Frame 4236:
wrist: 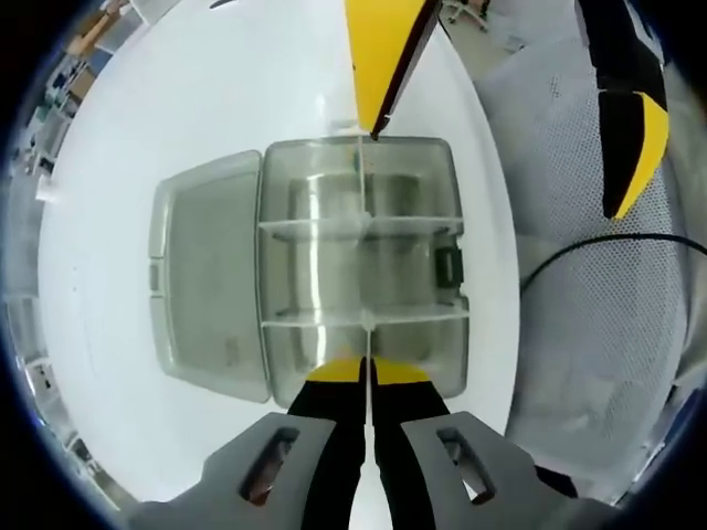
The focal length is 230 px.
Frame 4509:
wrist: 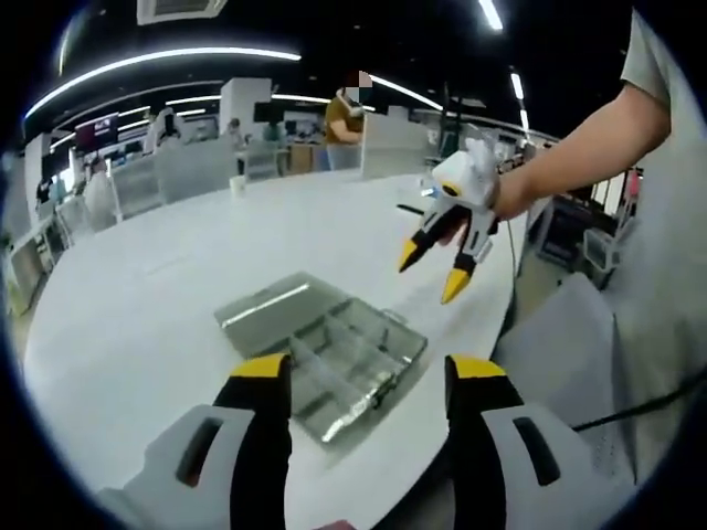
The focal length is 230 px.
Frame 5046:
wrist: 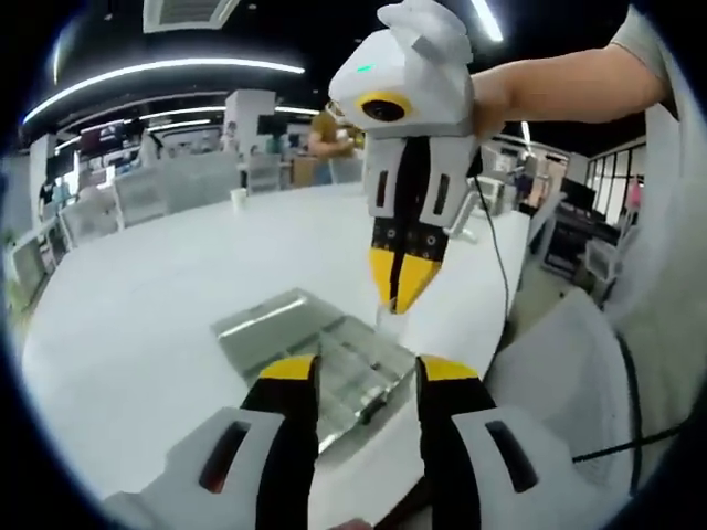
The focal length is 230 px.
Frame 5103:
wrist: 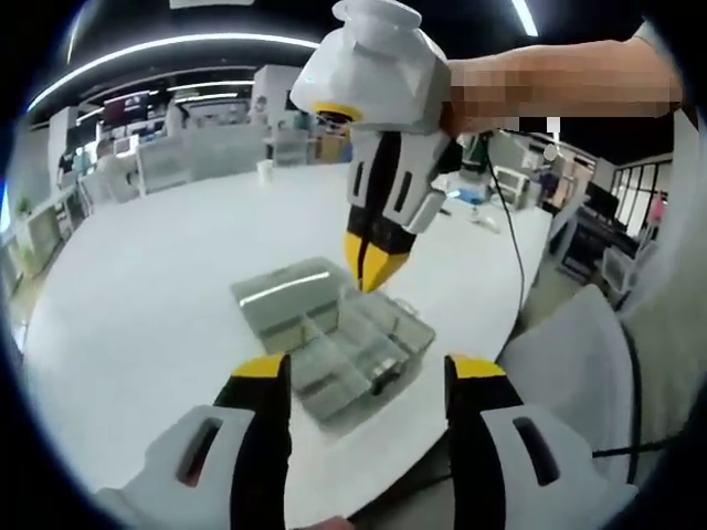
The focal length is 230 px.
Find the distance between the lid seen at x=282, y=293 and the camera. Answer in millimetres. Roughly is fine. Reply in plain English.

Roughly 309mm.

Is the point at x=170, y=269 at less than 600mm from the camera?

yes

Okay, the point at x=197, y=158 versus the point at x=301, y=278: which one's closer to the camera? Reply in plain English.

The point at x=301, y=278 is nearer.

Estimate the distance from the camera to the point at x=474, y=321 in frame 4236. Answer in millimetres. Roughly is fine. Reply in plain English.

The depth is 171mm.

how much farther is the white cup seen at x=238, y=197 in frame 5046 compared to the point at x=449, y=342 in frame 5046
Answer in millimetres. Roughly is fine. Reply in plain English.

The gap is 512mm.

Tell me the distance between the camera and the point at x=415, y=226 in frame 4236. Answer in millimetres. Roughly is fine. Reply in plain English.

141mm, roughly.

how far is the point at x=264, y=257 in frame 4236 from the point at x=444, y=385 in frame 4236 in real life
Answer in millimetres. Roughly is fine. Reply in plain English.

That's roughly 138mm.

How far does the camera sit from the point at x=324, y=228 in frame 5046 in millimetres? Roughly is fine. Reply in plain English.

Looks like 728mm.

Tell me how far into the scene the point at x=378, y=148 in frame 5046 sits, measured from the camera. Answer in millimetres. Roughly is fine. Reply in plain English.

Maybe 159mm.

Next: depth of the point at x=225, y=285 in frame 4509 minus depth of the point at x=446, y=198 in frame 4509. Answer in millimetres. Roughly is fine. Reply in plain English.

It's 55mm farther away.

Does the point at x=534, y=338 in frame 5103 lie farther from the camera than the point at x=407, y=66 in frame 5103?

yes

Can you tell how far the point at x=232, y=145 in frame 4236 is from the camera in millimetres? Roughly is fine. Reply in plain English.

About 170mm.

